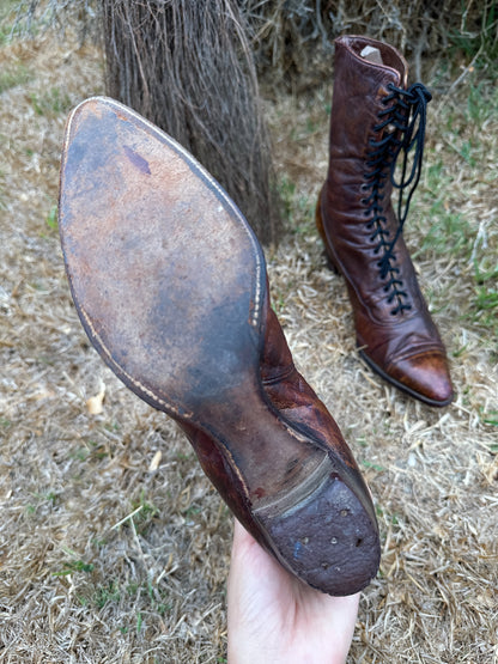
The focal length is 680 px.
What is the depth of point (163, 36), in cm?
41.6
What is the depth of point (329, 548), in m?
0.305
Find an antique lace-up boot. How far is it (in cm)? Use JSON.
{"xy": [206, 341], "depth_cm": 30.2}
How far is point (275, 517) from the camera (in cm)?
30.6
